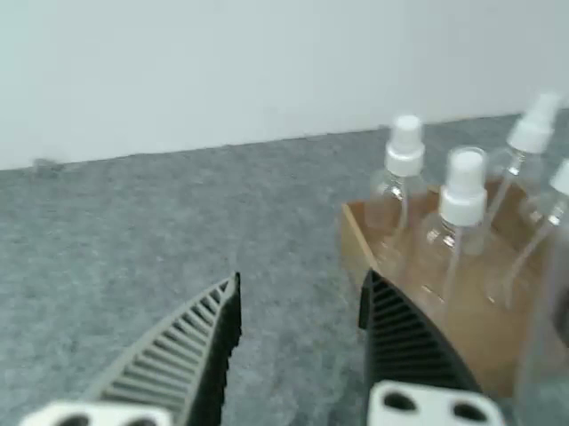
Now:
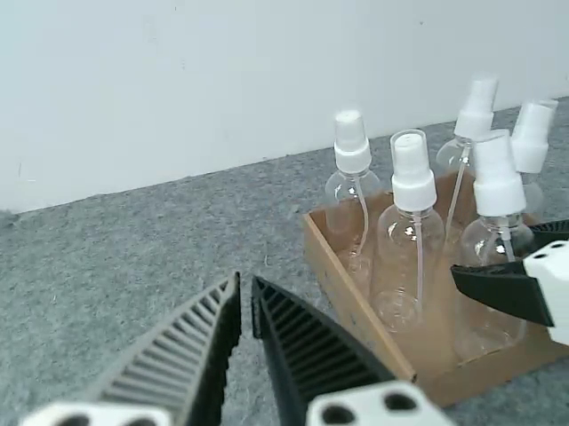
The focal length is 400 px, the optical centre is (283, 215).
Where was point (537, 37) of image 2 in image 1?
out of view
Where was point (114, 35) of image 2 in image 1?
out of view
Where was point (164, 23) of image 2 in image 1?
out of view
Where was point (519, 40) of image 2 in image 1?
out of view
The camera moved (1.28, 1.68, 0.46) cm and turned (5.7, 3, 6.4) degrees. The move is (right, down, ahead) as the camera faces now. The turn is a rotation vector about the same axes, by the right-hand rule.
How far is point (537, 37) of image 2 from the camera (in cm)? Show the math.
In image 1: out of view, so can't triangulate
Depth ≈ 45.2 cm
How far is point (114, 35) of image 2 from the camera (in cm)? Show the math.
In image 1: out of view, so can't triangulate
Depth ≈ 35.9 cm
